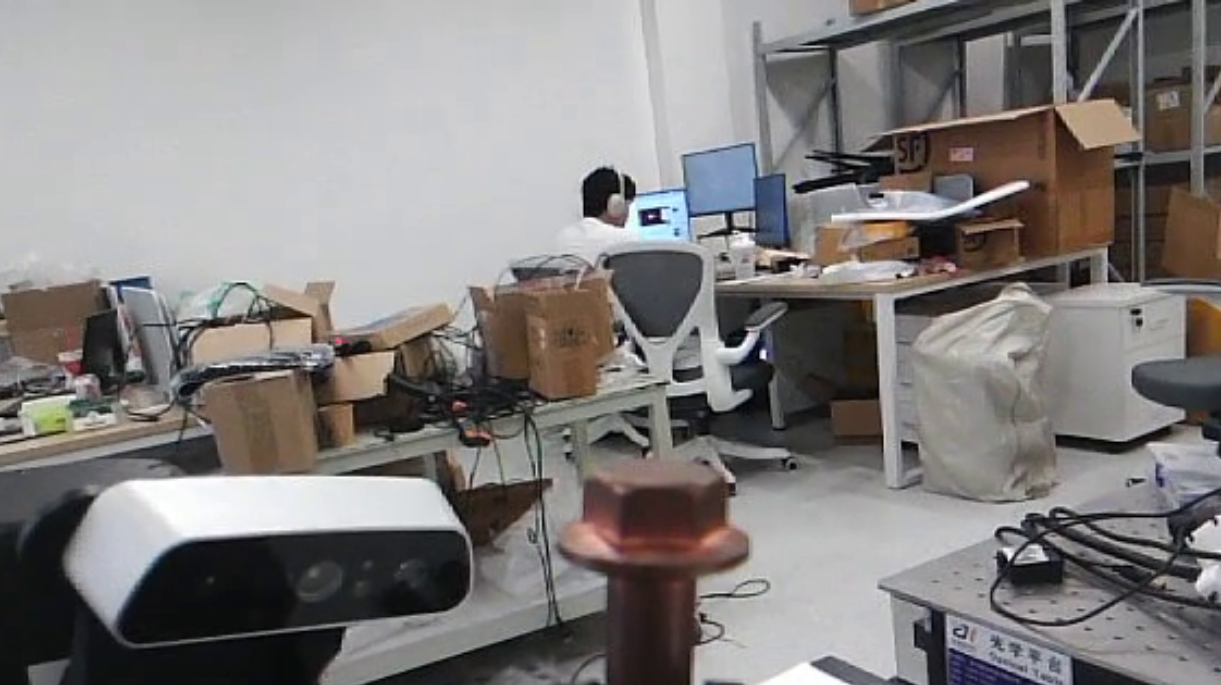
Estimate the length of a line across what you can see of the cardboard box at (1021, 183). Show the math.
Real size ≈ 56.9 cm
Edge pixels: (1010, 111), (1034, 257)
Size in the image = √((1034 - 1010)² + (257 - 111)²) = 148 px
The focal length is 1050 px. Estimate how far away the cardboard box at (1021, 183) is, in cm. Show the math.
Distance = focal length × real size / size in the image = 1050 × 56.9 / 148 = 403.7 cm
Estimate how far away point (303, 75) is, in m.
4.23
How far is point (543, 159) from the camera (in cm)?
484.8
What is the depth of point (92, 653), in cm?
20.3
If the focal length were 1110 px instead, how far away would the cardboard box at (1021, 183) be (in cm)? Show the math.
Distance = focal length × real size / size in the image = 1110 × 56.9 / 148 = 426.8 cm
